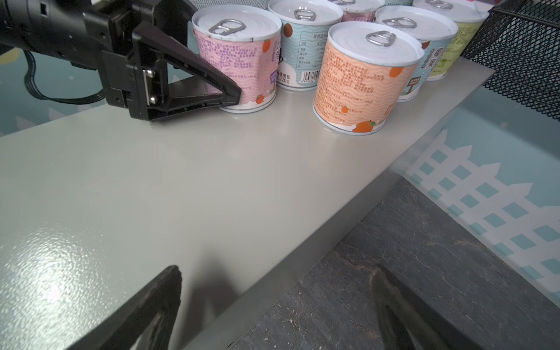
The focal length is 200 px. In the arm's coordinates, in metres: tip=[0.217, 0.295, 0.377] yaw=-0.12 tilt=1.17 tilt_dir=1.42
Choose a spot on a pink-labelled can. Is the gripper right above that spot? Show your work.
Pink-labelled can: at (236, 31)
Spot straight below the gripper: (262, 327)
Error right in the image: about -0.032 m
Error up in the image: about 0.153 m
Image right, in the arm's axes = (cos(yaw), sin(yaw)) = (cos(-0.12), sin(-0.12)) = (0.993, -0.120)
Image up, in the arm's axes = (-sin(yaw), cos(yaw)) = (0.120, 0.993)
Move = error right * image right + error up * image up = -0.032 * (0.993, -0.120) + 0.153 * (0.120, 0.993) = (-0.013, 0.156) m
Target = tip + move = (0.217, 0.295) + (-0.013, 0.156) = (0.204, 0.451) m
Length of the move = sqrt((-0.013)^2 + 0.156^2) = 0.157 m
Lined up (within 0.02 m)? 0.157 >= 0.02, so no
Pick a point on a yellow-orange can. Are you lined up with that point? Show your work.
Yellow-orange can: at (374, 55)
Spot straight below the gripper: (262, 327)
Error right in the image: about 0.073 m
Error up in the image: about 0.131 m
Image right, in the arm's axes = (cos(yaw), sin(yaw)) = (cos(-0.12), sin(-0.12)) = (0.993, -0.120)
Image up, in the arm's axes = (-sin(yaw), cos(yaw)) = (0.120, 0.993)
Move = error right * image right + error up * image up = 0.073 * (0.993, -0.120) + 0.131 * (0.120, 0.993) = (0.088, 0.121) m
Target = tip + move = (0.217, 0.295) + (0.088, 0.121) = (0.305, 0.416) m
Length of the move = sqrt(0.088^2 + 0.121^2) = 0.150 m
Lined up (within 0.02 m)? 0.150 >= 0.02, so no
